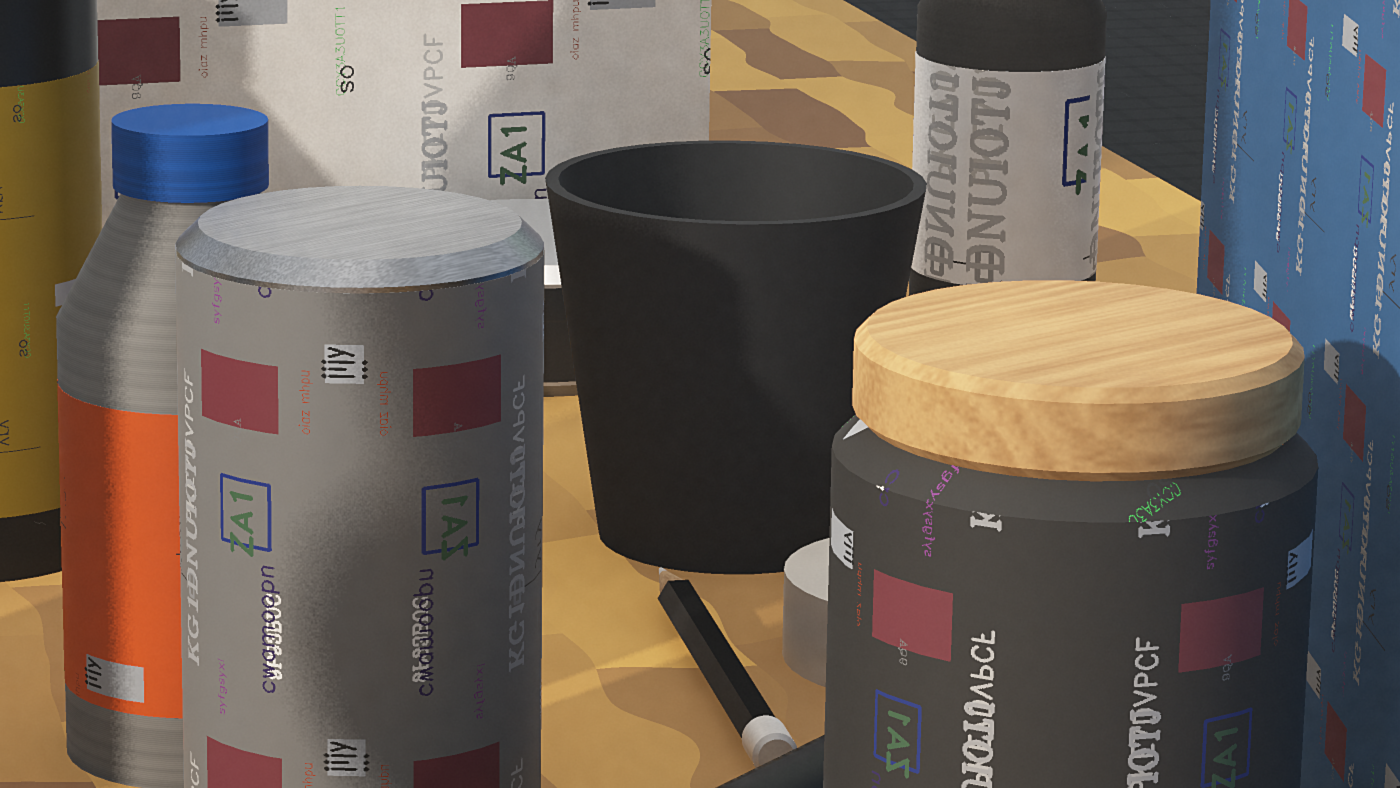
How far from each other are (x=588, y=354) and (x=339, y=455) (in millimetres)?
227

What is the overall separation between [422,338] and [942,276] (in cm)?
45.0

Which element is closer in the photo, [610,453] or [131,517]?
[131,517]

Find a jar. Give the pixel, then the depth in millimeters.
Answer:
(1069, 544), 663 millimeters

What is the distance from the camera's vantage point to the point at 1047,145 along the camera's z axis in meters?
1.17

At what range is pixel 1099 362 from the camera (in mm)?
675

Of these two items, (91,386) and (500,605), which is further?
(91,386)

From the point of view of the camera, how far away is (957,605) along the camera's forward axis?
671 mm

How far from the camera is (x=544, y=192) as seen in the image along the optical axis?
1.20m

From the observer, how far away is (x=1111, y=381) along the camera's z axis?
0.67 meters

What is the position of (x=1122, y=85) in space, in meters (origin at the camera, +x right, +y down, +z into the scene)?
(0.492, -0.359, 5.025)

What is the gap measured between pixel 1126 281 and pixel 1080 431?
0.59m

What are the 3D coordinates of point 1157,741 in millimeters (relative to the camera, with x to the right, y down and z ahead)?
(71, 54, 673)

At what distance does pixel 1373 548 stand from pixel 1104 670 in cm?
7.9

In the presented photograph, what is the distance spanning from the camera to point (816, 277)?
95.1 centimetres

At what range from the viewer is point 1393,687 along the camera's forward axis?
0.71 meters

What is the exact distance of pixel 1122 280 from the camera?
1.25 m

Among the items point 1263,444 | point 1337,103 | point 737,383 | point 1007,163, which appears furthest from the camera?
point 1007,163

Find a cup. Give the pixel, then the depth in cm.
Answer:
(722, 335), 95.2 cm
